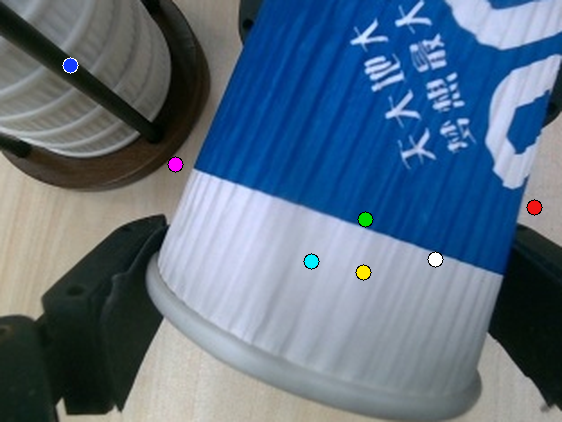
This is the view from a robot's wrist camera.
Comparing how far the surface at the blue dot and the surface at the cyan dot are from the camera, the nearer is the surface at the cyan dot.
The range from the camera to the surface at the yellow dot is 5.1 centimetres.
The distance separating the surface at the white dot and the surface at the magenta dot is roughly 15.5 centimetres.
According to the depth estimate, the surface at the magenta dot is 18.6 centimetres from the camera.
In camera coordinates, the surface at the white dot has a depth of 5.2 centimetres.
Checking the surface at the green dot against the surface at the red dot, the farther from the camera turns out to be the surface at the red dot.
